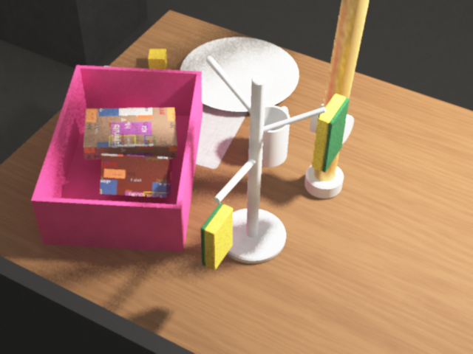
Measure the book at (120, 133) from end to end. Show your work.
True span ≈ 17.6 cm
Endpoints: (84, 134), (175, 132)
Span in the image = √((175 - 84)² + (134 - 132)²) = 91 px
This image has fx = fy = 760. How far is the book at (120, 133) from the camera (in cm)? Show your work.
Distance = focal length × true span / span in the image = 760 × 17.6 / 91 = 147.0 cm
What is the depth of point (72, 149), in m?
1.541
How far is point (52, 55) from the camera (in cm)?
282.4
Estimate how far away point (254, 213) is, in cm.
135.3
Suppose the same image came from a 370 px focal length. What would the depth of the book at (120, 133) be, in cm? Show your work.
Distance = focal length × true span / span in the image = 370 × 17.6 / 91 = 71.6 cm
